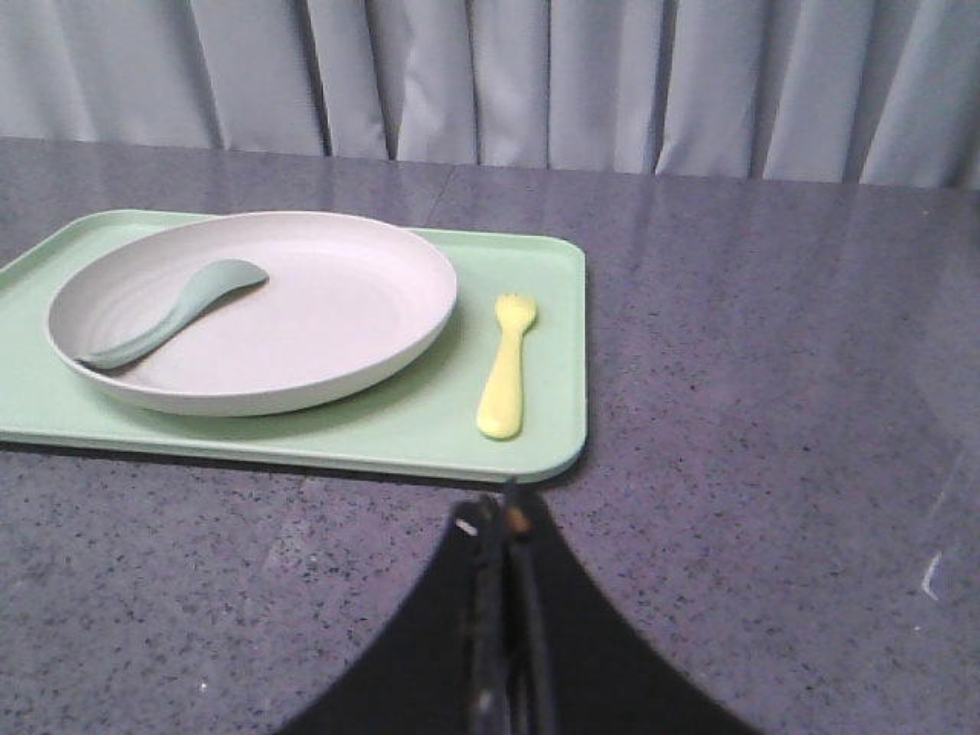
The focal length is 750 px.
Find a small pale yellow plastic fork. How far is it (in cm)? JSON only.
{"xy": [501, 405], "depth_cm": 38.5}
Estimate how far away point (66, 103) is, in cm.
76.6
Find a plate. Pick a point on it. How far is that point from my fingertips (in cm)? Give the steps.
Where the fingertips would meet: at (504, 556), depth: about 11.7 cm
Plate: at (356, 299), depth: about 48.1 cm
Forward = object depth - fingertip depth = 48.1 - 11.7 = 36.4 cm
Right of the fingertips: about -8.5 cm
Down from the fingertips: about -6.4 cm
Distance = sqrt(forward^2 + right^2 + down^2) = sqrt(36.4^2 + (-8.5)^2 + (-6.4)^2) = 37.9 cm
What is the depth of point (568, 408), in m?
0.393
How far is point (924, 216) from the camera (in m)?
0.646
